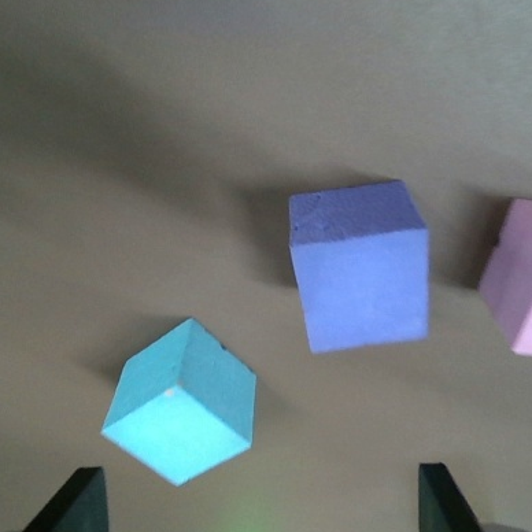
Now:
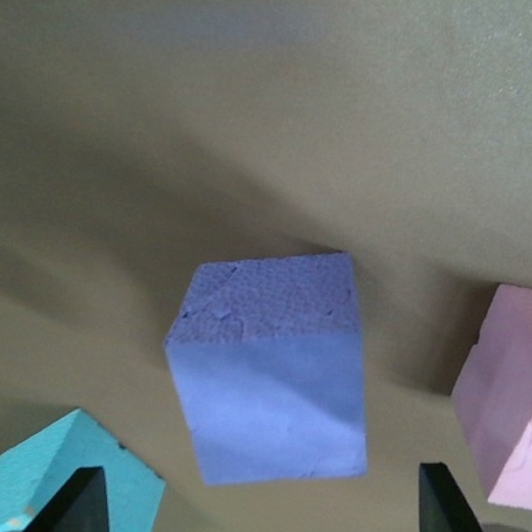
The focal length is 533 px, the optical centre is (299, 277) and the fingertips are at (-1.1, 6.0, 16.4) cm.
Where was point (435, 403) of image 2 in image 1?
[466, 295]
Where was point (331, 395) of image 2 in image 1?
[404, 277]
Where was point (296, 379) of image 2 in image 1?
[380, 266]
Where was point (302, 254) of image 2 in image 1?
[367, 184]
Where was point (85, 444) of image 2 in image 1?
[201, 343]
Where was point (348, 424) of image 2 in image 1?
[416, 298]
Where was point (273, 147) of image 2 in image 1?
[347, 103]
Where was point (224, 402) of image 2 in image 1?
[330, 287]
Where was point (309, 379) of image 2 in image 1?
[389, 265]
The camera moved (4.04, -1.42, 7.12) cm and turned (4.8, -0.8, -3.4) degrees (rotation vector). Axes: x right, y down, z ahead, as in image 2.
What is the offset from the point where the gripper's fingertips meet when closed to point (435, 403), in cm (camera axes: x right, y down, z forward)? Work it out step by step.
Same point in image 1: (466, 295)
Lens distortion: small
With the camera's turn undone = (466, 295) rotated by (-4.8, 0.8, 3.4) degrees = (473, 350)
Shift in y = 350 - 403 = -53 px
Pixels from centre = 350 - 277 = 73 px
Depth = (focal length * move down - pixels from centre * move ahead) / shift = (533 * (-1.42) - 73 * 7.12) / (-53) = (-756.86 - 519.76) / (-53) = -1276.62 / (-53) = 24.1 cm
Right of the camera = (x - centre x) * depth / focal length = (435 - 299) * 24.1 / 533 = 6.1 cm
Down from the camera = (y - centre y) * depth / focal length = (403 - 277) * 24.1 / 533 = 5.7 cm
From the fingertips = (right, down, depth) - fingertips = (6.1, 5.7, 24.1) - (-1.1, 6.0, 16.4) = (7.2, -0.3, 7.7) cm
Between the fingers? no
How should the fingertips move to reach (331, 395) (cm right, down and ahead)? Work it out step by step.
Same point in image 1: (404, 277)
Lens distortion: small
With the camera's turn undone = (404, 277) rotated by (-4.8, 0.8, 3.4) degrees = (411, 328)
Shift in x = 411 - 331 = 80 px
Pixels from centre = 411 - 299 = 112 px
Depth = (focal length * move right - pixels from centre * move ahead) / shift = (533 * 4.04 - 112 * 7.12) / 80 = (2153.32 - 797.44) / 80 = 1355.88 / 80 = 16.9 cm
Right of the camera = (x - centre x) * depth / focal length = (331 - 299) * 16.9 / 533 = 1.0 cm
Down from the camera = (y - centre y) * depth / focal length = (395 - 277) * 16.9 / 533 = 3.7 cm
From the fingertips = (right, down, depth) - fingertips = (1.0, 3.7, 16.9) - (-1.1, 6.0, 16.4) = (2.1, -2.3, 0.5) cm
Between the fingers? no
